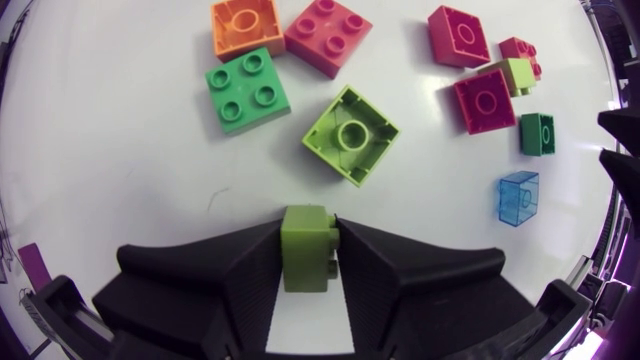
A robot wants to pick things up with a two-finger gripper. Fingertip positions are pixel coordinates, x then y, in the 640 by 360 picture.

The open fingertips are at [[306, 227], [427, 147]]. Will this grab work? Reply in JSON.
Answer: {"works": false, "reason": "slips"}

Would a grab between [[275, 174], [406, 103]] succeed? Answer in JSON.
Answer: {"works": true}

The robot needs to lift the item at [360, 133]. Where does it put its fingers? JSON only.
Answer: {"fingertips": [[302, 102], [386, 171]]}

